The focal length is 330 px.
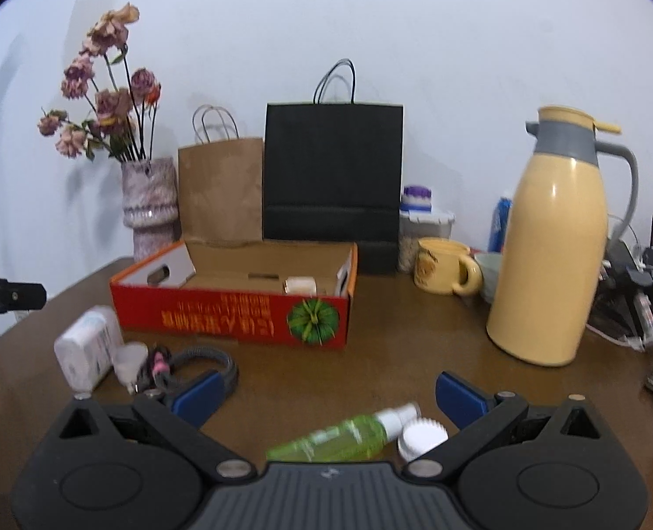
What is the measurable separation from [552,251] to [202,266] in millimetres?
573

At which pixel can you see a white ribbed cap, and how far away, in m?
(420, 440), 0.215 m

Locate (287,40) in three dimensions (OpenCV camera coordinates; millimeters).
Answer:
(-88, -503, 594)

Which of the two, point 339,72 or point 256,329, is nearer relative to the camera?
point 256,329

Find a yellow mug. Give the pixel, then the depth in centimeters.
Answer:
(446, 267), 52.2 centimeters

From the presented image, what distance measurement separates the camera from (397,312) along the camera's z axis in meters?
0.467

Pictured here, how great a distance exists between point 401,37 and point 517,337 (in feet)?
2.103

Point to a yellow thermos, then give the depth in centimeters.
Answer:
(554,252), 29.5 centimeters

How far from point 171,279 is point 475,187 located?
654 millimetres

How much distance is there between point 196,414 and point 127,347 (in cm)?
27.5

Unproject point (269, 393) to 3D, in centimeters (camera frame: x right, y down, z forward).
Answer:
(-5.6, 12.3, 29.4)

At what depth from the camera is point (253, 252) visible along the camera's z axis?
0.578 metres

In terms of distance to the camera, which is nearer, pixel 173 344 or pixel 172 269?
pixel 173 344

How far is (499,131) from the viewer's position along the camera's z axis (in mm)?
622

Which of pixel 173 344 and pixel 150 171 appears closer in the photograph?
pixel 173 344

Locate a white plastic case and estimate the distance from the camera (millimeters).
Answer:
(85, 353), 255 millimeters

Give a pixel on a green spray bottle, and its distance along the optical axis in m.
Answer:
[344, 438], 0.204 m

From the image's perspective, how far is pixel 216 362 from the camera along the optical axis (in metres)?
0.335

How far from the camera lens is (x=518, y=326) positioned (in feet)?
1.110

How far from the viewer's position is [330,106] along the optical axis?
0.544 m

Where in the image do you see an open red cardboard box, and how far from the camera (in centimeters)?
(243, 318), 36.5 centimeters

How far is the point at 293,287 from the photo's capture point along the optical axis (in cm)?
46.4

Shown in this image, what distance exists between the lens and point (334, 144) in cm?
56.1
